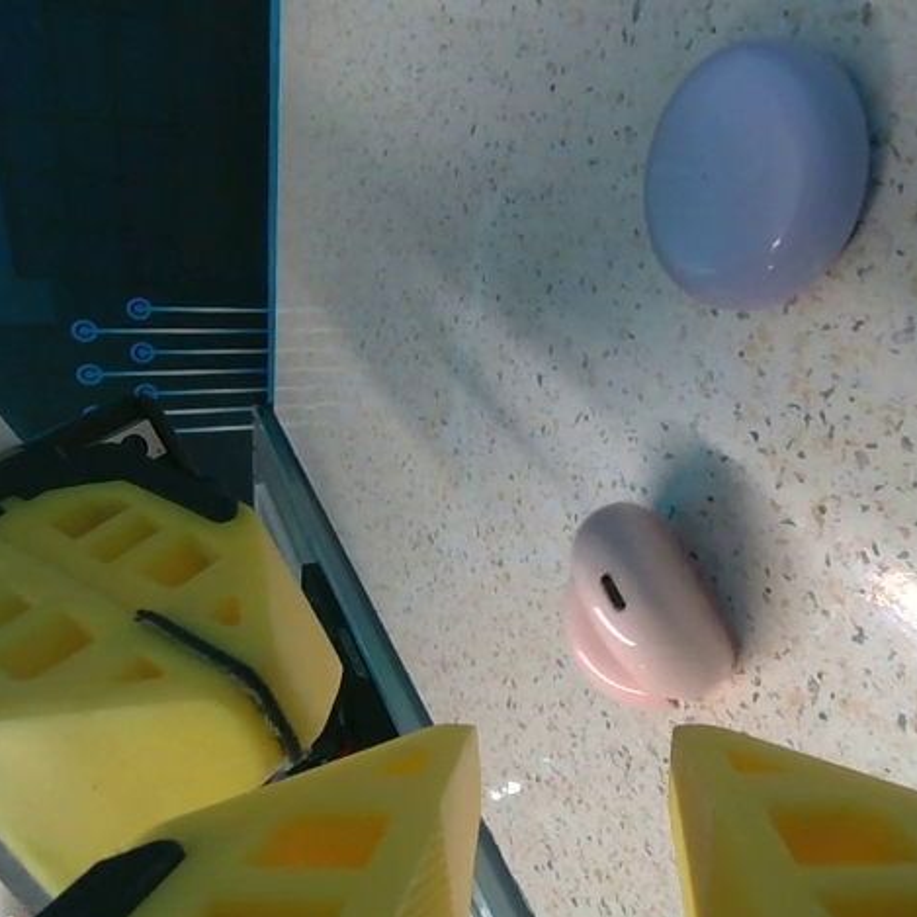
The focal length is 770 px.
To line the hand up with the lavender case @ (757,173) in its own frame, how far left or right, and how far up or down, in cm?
Right 3.3 centimeters and up 6.1 centimeters
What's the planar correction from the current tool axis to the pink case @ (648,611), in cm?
Right 1.7 centimeters and down 2.9 centimeters
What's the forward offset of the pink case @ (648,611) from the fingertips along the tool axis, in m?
0.070 meters
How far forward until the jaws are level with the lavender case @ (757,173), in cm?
7.5 centimeters
